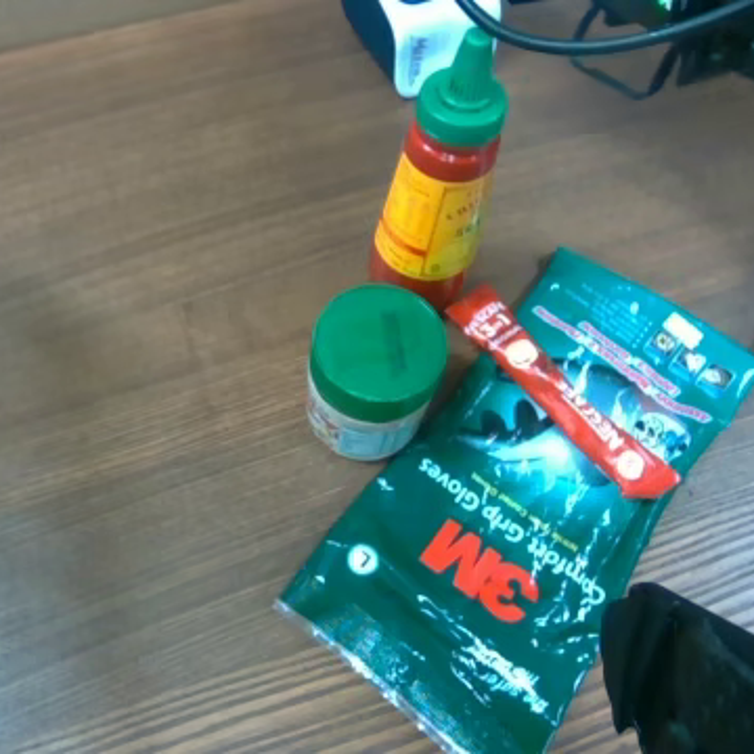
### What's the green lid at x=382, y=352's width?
6.4 centimeters wide.

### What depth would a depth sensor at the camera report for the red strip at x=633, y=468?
Depth: 37.0 centimeters.

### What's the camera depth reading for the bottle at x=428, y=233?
It's roughly 35.7 centimeters from the lens.

